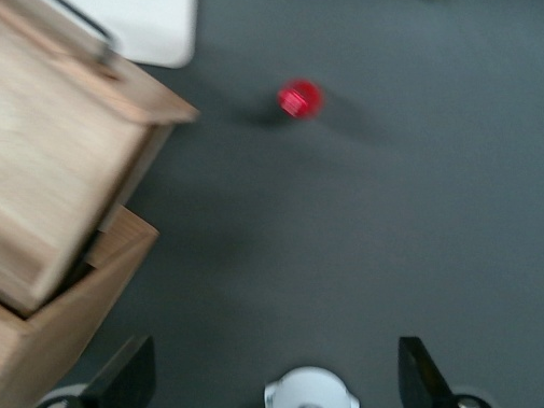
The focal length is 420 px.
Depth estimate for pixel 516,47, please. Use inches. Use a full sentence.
The camera sees pixel 516,47 at a depth of 23.2 in.
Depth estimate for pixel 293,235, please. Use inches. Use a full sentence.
The camera sees pixel 293,235 at a depth of 28.6 in.
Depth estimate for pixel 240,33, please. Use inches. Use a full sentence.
The camera sees pixel 240,33 at a depth of 25.3 in.
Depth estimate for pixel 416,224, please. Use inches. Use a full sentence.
The camera sees pixel 416,224 at a depth of 27.1 in.
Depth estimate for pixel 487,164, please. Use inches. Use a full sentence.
The camera sees pixel 487,164 at a depth of 25.3 in.
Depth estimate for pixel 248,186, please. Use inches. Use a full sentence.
The camera sees pixel 248,186 at a depth of 28.0 in.
